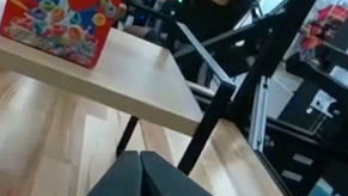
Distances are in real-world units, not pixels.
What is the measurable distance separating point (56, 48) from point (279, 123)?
71.4 centimetres

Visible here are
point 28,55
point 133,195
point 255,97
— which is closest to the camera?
point 133,195

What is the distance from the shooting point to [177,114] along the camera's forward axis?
0.28 metres

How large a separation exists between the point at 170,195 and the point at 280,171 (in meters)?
0.85

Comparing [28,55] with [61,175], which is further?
[61,175]

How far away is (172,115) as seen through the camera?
27.4 centimetres

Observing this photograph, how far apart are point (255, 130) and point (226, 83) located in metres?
0.50

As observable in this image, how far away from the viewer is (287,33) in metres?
0.78

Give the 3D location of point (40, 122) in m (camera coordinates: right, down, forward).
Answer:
(-0.172, 0.032, 0.478)

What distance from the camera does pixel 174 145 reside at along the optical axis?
1.973ft

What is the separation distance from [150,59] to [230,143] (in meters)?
0.37

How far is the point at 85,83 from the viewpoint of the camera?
256mm

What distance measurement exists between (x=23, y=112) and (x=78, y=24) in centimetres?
26.5

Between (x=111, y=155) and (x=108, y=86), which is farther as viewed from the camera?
(x=111, y=155)

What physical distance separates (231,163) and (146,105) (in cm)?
39.8

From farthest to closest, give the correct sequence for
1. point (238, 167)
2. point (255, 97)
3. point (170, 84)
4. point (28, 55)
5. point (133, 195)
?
point (255, 97), point (238, 167), point (170, 84), point (28, 55), point (133, 195)

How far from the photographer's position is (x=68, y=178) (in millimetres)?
402

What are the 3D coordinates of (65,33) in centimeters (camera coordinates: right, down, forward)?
(-7.5, -4.4, 26.1)

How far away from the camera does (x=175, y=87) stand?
13.12 inches

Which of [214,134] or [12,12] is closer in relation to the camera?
[12,12]

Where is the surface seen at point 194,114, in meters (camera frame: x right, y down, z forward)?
(0.014, 0.012, 0.290)

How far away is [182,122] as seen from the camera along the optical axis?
276mm

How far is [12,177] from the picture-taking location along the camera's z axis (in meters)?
0.36
